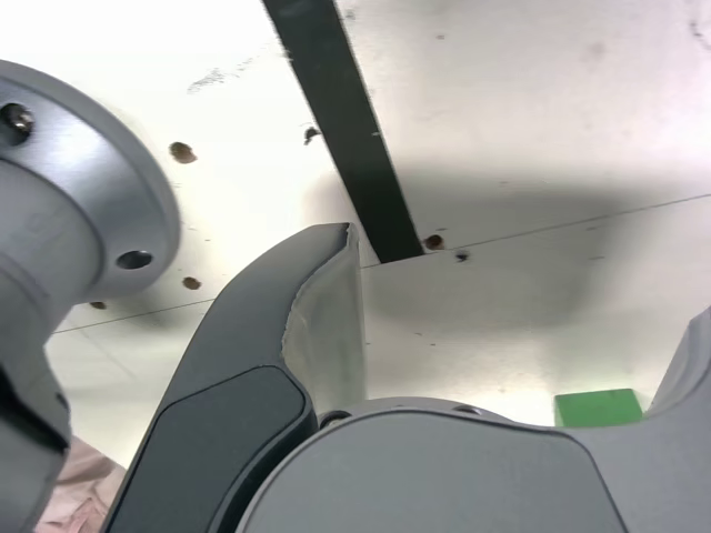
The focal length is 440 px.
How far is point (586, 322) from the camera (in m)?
0.204
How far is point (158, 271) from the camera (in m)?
0.189
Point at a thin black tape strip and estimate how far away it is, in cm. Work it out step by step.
Location: (346, 122)
Edge pixels: (323, 136), (374, 113)
Size in the image = sqrt((374 - 323)**2 + (136 - 113)**2) = 56 px
Physical size ~ 2.0 cm
Depth = focal length * physical size / size in the image = 440 * 2.0 / 56 = 15.7 cm
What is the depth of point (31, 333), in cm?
13.2
